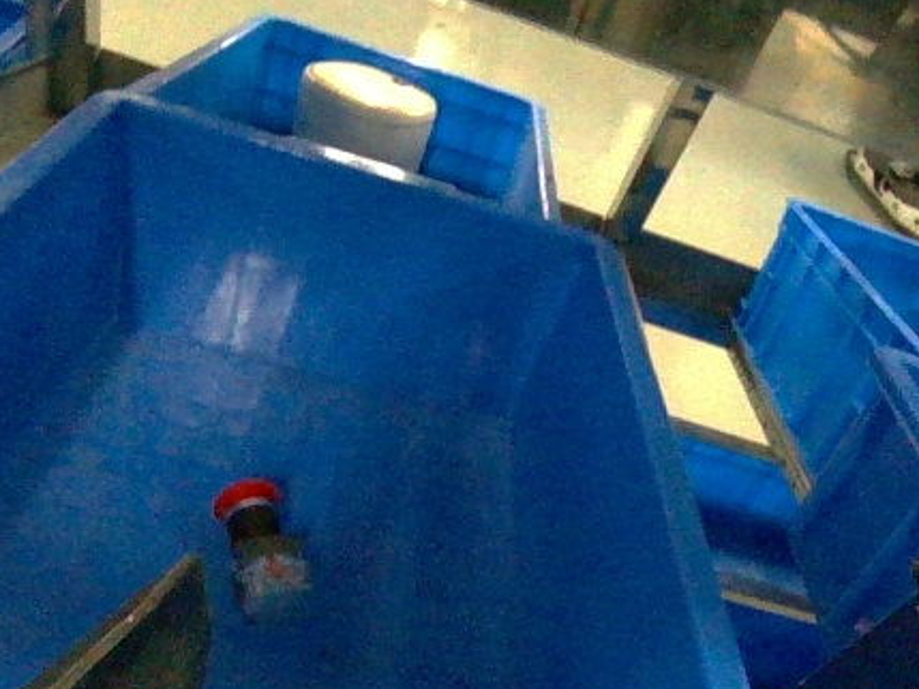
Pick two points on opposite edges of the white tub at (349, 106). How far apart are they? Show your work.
Physical size: about 14.0 cm
Edge pixels: (298, 90), (431, 132)
Apparent size = sqrt((431 - 298)^2 + (132 - 90)^2) = 139 px
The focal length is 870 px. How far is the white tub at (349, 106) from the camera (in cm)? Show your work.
Distance from the camera = focal length * physical size / apparent size = 870 * 14.0 / 139 = 87.6 cm
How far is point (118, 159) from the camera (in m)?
0.549
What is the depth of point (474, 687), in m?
0.482
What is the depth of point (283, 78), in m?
0.951
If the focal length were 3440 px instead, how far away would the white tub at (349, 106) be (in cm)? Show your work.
Distance from the camera = focal length * physical size / apparent size = 3440 * 14.0 / 139 = 346.5 cm
